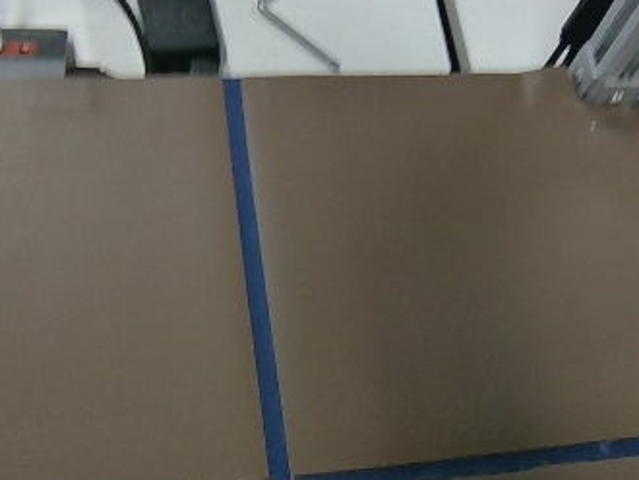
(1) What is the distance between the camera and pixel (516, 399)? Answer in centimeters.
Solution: The estimated depth of pixel (516, 399) from the camera is 45.1 cm.
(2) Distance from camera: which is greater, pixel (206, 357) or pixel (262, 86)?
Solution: Of pixel (206, 357) and pixel (262, 86), the one with the larger depth is pixel (262, 86).
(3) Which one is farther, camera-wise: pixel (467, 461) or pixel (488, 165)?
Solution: Between pixel (467, 461) and pixel (488, 165), the more distant from the lens is pixel (488, 165).
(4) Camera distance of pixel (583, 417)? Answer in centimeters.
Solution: Seen from the camera, pixel (583, 417) lies at a depth of 45.2 cm.
